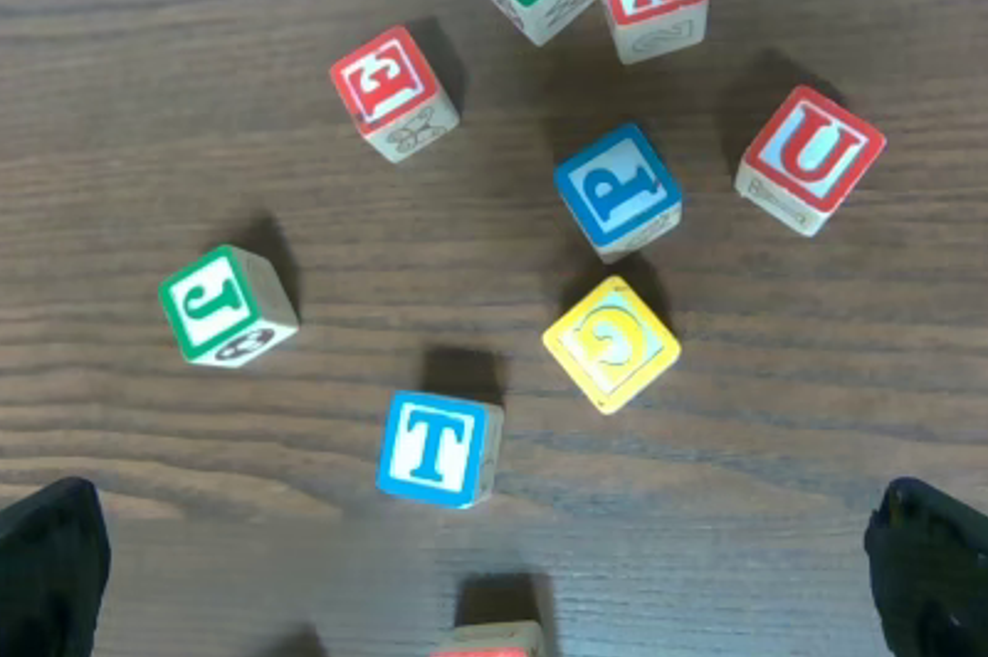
How far across, left or right, is the blue-edged cube at pixel (443, 431) from the jaws? Give it in mm. Close to 10 mm left.
Operator question: is the yellow cube at pixel (613, 344) to the gripper's left in this view? Yes or no? No.
How far does the arm still need to advance before the fingertips are even with the yellow cube at pixel (613, 344)? Give it in mm. 127 mm forward.
How far ahead of the fingertips is the blue-edged cube at pixel (443, 431), measured along the gripper's pointing direction? Give it in mm. About 120 mm.
